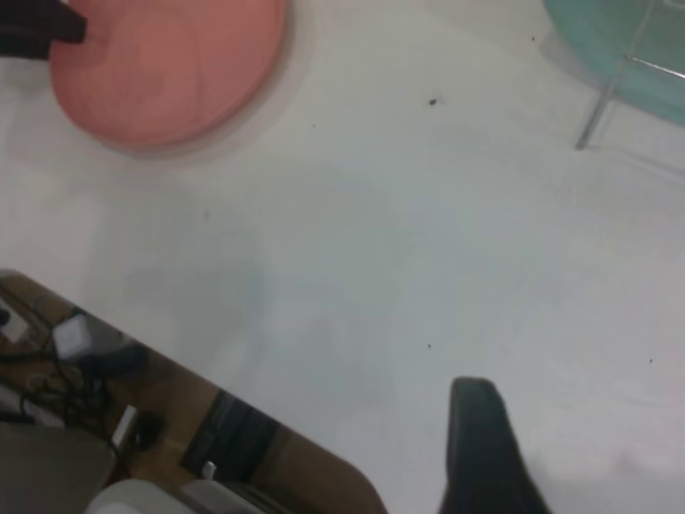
Relative to the camera, is the point at 635,72 nearer than the plate at 161,64? (yes/no) Answer: Yes
Relative to the camera, is the point at 463,314 nearer than the point at 303,467? (yes/no) Answer: Yes
Relative to the camera, is the point at 438,135 nearer than the point at 23,171? (yes/no) Answer: Yes
Tell me the distance from the viewpoint to the point at 240,49. (in mm) No need to be exact. Answer: 498
What's the distance to the point at 227,80 from the camera position? (in mm) No need to be exact. Answer: 495
distance from the plate at 161,64 to the point at 303,467? (in mm) No need to be exact. Answer: 858
